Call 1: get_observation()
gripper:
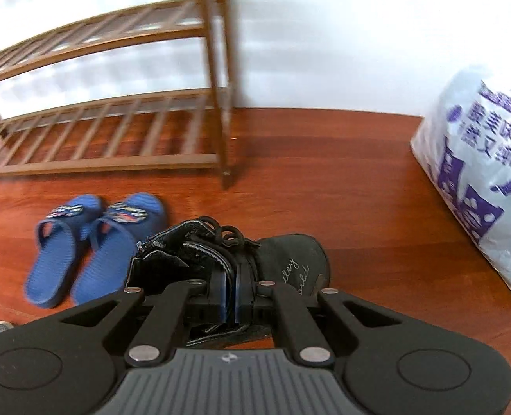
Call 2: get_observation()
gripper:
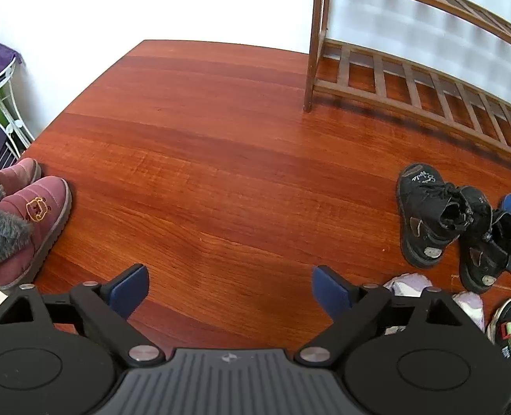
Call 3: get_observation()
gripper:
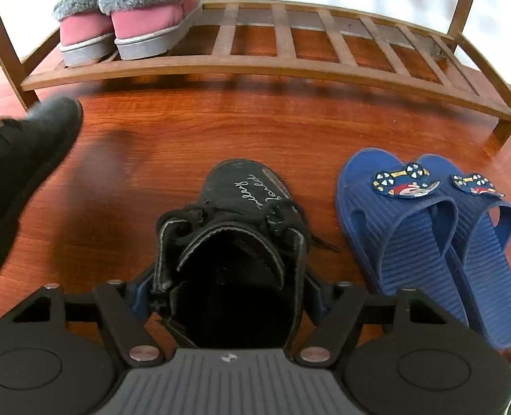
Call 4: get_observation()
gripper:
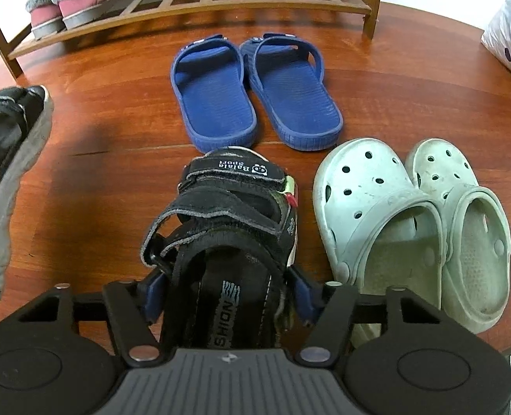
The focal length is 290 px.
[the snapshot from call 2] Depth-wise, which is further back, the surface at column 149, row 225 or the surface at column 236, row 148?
the surface at column 236, row 148
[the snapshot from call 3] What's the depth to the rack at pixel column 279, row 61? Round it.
27 centimeters
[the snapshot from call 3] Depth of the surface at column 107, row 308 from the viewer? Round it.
7 centimeters
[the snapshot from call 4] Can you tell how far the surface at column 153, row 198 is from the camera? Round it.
24 centimeters
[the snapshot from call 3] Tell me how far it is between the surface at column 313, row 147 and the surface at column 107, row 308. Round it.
24 centimeters
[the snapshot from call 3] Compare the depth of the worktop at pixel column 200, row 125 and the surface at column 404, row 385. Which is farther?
the worktop at pixel column 200, row 125
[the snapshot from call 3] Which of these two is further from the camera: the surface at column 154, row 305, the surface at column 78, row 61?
the surface at column 78, row 61
